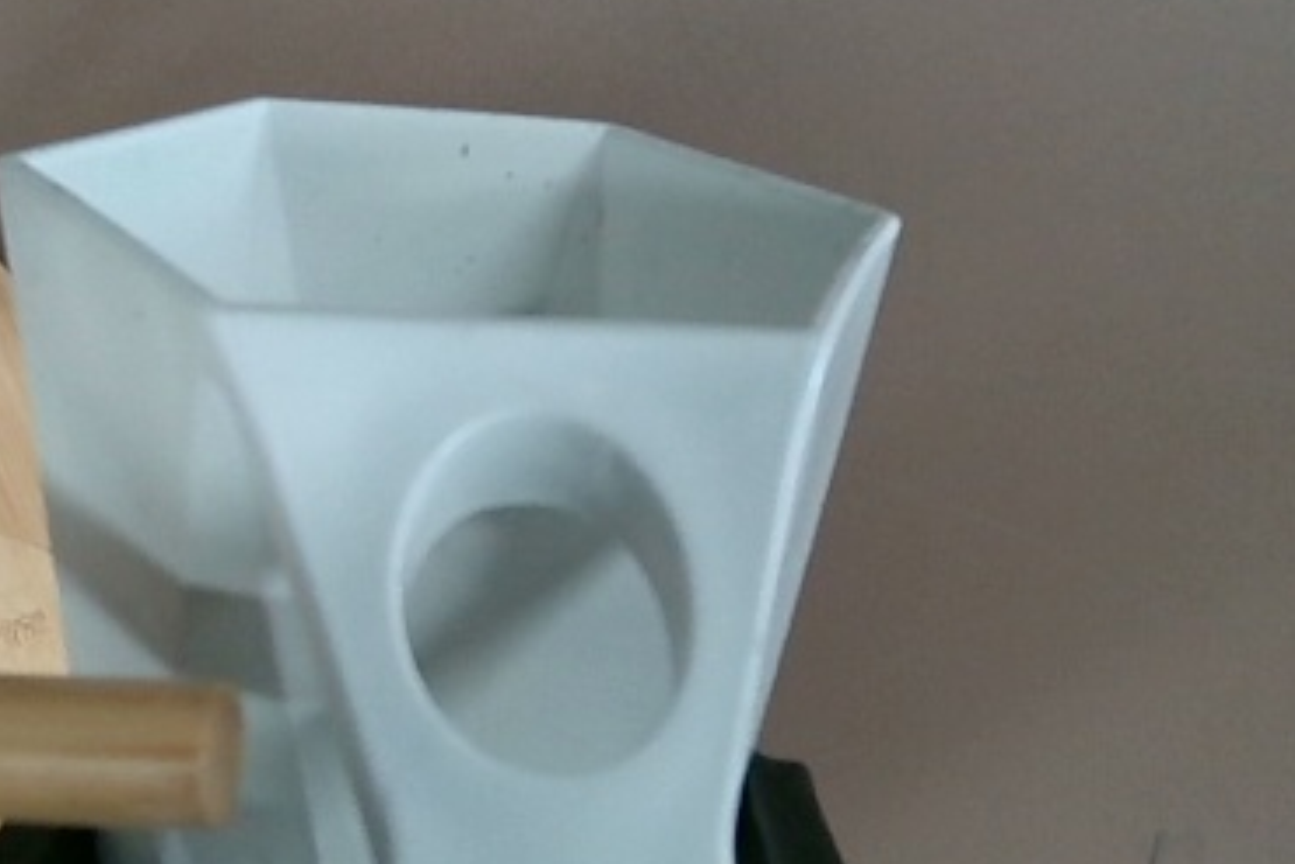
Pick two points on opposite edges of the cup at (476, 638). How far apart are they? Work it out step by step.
True size: about 7.6 cm
Edge pixels: (64, 638), (785, 638)
Size in the image = 785 - 64 = 721 px
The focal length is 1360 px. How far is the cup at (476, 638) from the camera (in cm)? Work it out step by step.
Depth = focal length * true size / size in the image = 1360 * 7.6 / 721 = 14.3 cm
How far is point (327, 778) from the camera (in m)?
0.128
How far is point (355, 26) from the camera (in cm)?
36.9
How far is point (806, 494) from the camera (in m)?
0.130
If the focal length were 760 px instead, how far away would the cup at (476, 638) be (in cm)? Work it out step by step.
Depth = focal length * true size / size in the image = 760 * 7.6 / 721 = 8.0 cm
